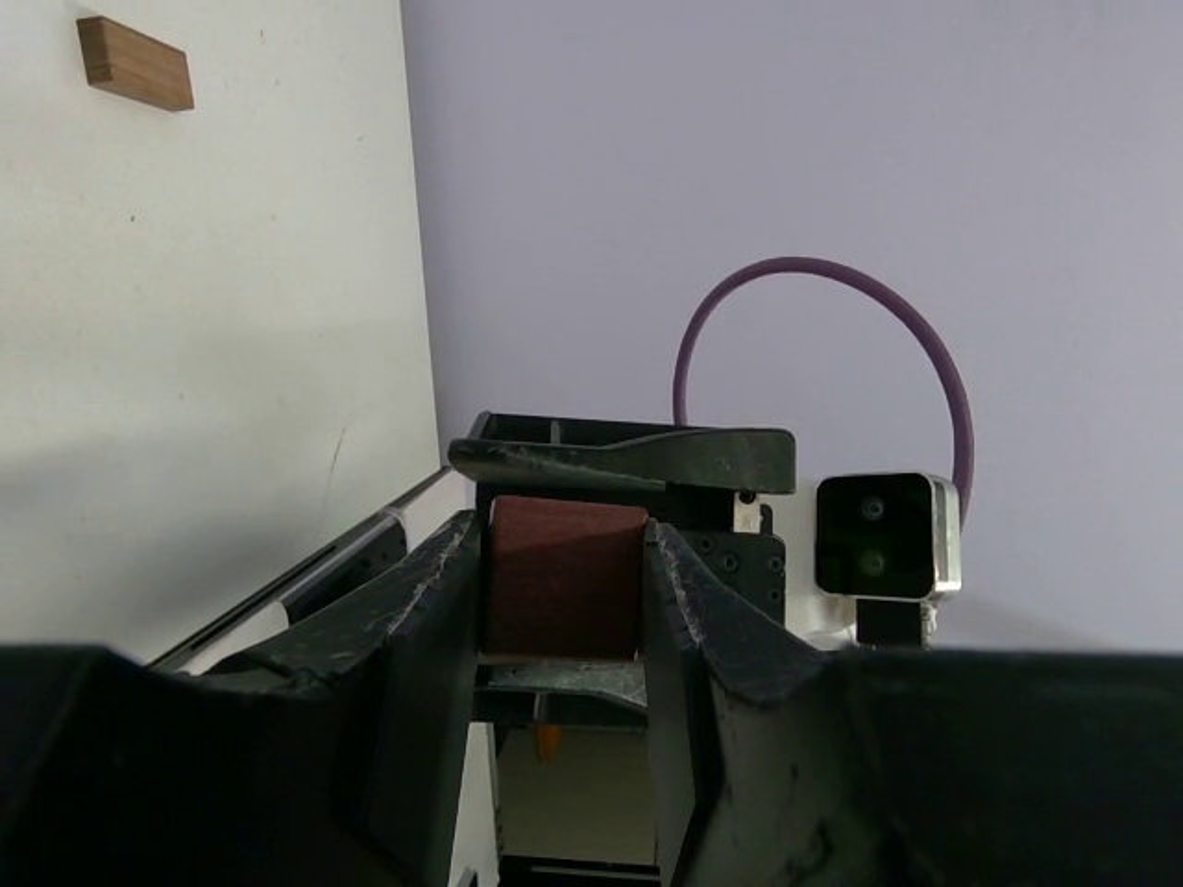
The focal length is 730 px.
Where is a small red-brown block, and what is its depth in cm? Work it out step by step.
Location: (564, 571)
Endpoints: (559, 657), (570, 504)
Span in the image = √((570 - 559)² + (657 - 504)²) = 153 px
Actual span ≈ 2.9 cm
Depth = focal length × actual span / span in the image = 730 × 2.9 / 153 = 13.8 cm
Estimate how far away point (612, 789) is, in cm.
332.6
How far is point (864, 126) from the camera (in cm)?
73.0
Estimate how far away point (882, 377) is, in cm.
77.8
